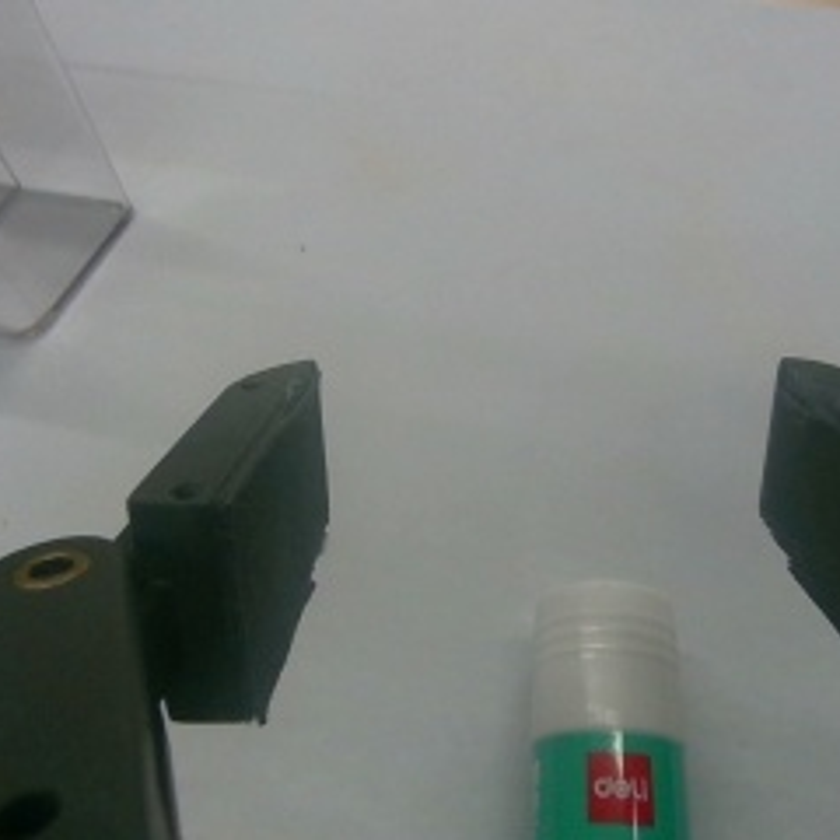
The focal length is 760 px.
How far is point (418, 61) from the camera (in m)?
0.28
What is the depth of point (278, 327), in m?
0.21
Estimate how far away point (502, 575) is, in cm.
16.5
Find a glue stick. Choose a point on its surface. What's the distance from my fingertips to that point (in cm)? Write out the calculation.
Where the fingertips would meet: pixel (552, 464), depth ~ 11.2 cm
Glue stick: pixel (603, 722), depth ~ 12.0 cm
Forward = object depth - fingertip depth = 12.0 - 11.2 = 0.8 cm
Right of the fingertips ~ 0.9 cm
Down from the fingertips ~ 4.2 cm
Total distance = sqrt(forward**2 + right**2 + down**2) = sqrt(0.8**2 + 0.9**2 + 4.2**2) = 4.4 cm
